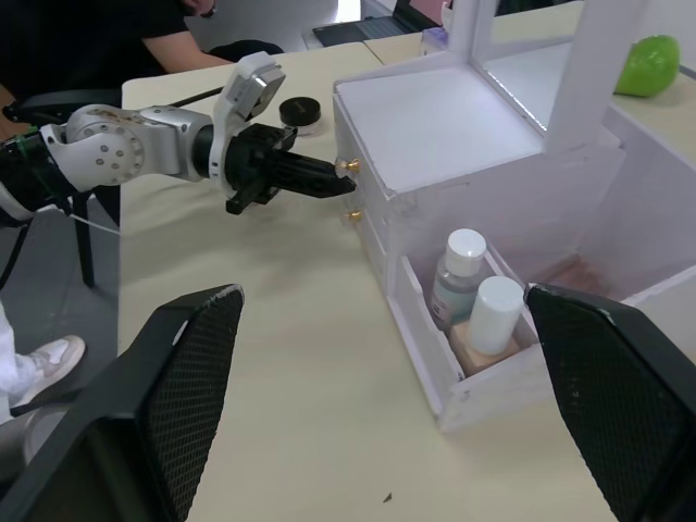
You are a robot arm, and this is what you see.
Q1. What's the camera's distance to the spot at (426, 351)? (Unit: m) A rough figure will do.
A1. Approx. 0.30 m

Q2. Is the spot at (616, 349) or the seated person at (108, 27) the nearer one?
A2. The spot at (616, 349)

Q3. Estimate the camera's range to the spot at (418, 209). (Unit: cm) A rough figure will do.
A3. Approx. 29 cm

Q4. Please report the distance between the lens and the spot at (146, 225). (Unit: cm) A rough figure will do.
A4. Approx. 43 cm

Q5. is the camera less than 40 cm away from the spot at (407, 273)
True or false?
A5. True

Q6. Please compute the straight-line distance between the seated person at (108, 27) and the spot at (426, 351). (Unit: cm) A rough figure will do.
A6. Approx. 94 cm

